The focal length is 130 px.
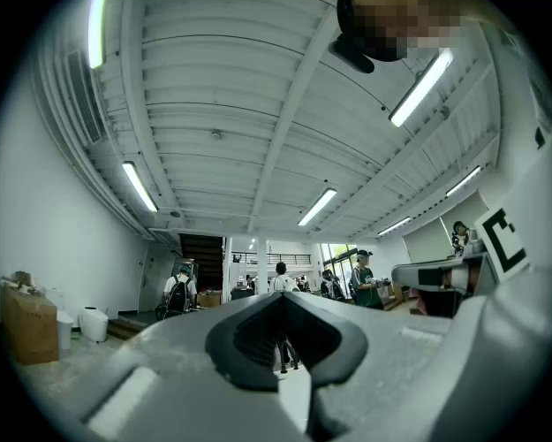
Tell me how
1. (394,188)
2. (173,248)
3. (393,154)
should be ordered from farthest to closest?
(173,248)
(394,188)
(393,154)

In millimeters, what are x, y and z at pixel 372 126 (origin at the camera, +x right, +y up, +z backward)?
(1224, 1222, -1283)

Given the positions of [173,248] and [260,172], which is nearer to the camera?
[260,172]

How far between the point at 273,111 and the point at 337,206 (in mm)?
2308

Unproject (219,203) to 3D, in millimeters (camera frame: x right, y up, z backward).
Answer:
(-1132, 349, -2552)

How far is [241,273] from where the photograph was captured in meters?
4.072

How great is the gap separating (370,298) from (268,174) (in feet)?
8.026

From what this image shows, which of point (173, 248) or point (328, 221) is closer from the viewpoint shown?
point (328, 221)

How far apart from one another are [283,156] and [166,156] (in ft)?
5.519

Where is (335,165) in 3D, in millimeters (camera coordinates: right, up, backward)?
(909, 859, -1879)

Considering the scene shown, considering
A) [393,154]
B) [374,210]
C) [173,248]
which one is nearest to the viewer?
[393,154]

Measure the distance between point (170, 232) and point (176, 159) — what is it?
2.287m

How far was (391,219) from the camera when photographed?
3.098 metres

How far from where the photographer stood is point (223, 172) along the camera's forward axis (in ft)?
6.264

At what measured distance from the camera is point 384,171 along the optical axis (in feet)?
5.849

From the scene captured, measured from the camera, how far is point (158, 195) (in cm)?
210.5

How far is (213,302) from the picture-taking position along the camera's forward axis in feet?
7.776

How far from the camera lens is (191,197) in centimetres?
230.4

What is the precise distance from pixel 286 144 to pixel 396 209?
3.525 m

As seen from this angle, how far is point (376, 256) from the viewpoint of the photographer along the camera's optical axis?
15.157ft

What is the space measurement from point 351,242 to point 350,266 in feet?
5.630

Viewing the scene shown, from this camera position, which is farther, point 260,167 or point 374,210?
point 374,210

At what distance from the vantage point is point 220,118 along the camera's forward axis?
47.85 inches
